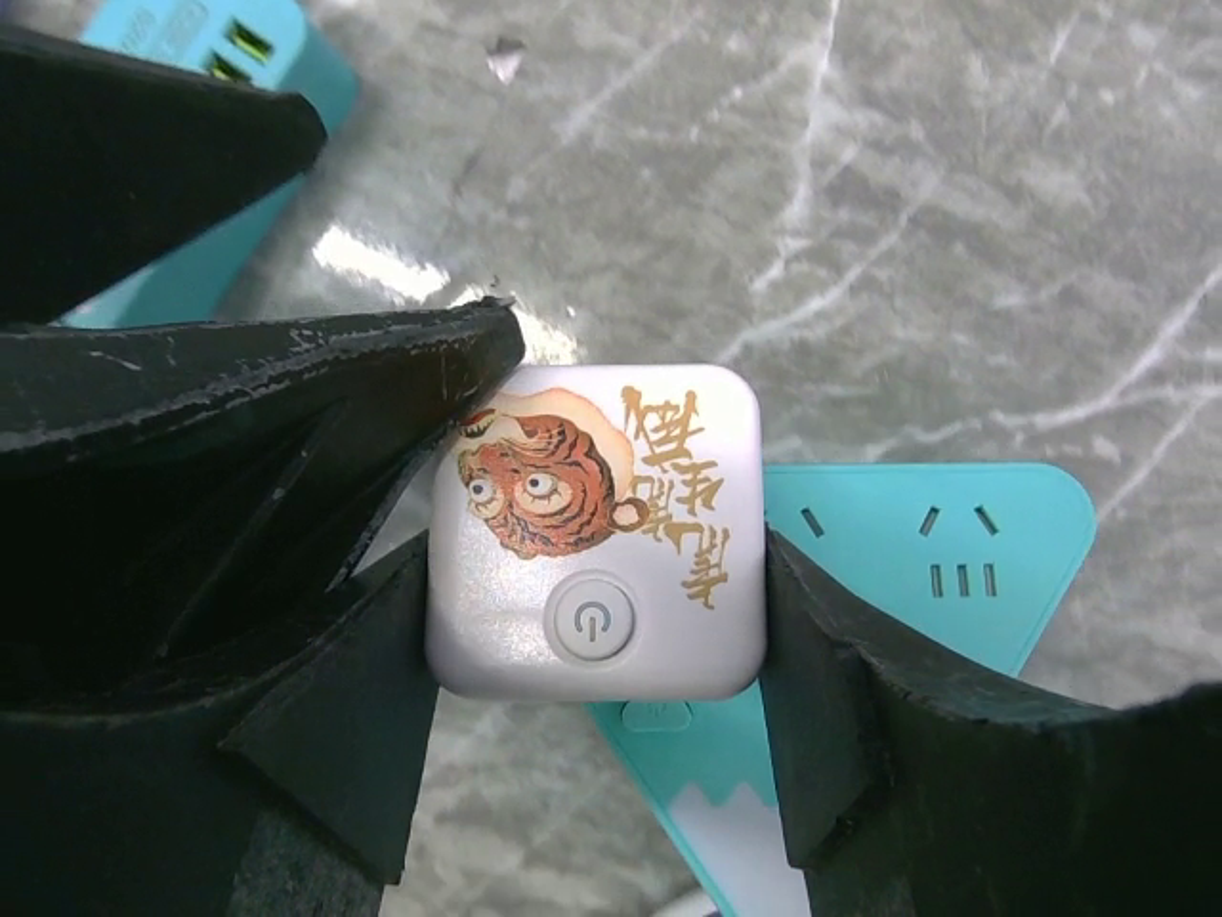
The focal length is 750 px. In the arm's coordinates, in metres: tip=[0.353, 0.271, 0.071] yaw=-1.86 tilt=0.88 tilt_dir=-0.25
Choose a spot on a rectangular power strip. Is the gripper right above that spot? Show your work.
Rectangular power strip: at (260, 42)
Where the gripper would land: (598, 547)
Gap right in the picture ≈ -0.087 m
Gap up in the picture ≈ 0.119 m
Picture right, in the arm's axes = (cos(yaw), sin(yaw)) = (cos(-1.86), sin(-1.86)) = (-0.285, -0.958)
Picture up, in the arm's axes = (-sin(yaw), cos(yaw)) = (0.958, -0.285)
Move = gap right * picture right + gap up * picture up = -0.087 * (-0.285, -0.958) + 0.119 * (0.958, -0.285) = (0.139, 0.049) m
Goal = tip + move = (0.353, 0.271) + (0.139, 0.049) = (0.492, 0.320) m
Length of the move = sqrt(0.139^2 + 0.049^2) = 0.147 m
Lined up (within 0.02 m)? 0.147 >= 0.02, so no
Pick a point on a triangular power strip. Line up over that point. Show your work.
Triangular power strip: at (969, 553)
Where the gripper would land: (598, 547)
Gap right in the picture ≈ 0.084 m
Gap up in the picture ≈ -0.004 m
Picture right, in the arm's axes = (cos(yaw), sin(yaw)) = (cos(-1.86), sin(-1.86)) = (-0.285, -0.958)
Picture up, in the arm's axes = (-sin(yaw), cos(yaw)) = (0.958, -0.285)
Move = gap right * picture right + gap up * picture up = 0.084 * (-0.285, -0.958) + (-0.004) * (0.958, -0.285) = (-0.028, -0.079) m
Goal = tip + move = (0.353, 0.271) + (-0.028, -0.079) = (0.325, 0.192) m
Length of the move = sqrt((-0.028)^2 + (-0.079)^2) = 0.084 m
Lined up to begin with (within 0.02 m)? 0.084 >= 0.02, so no
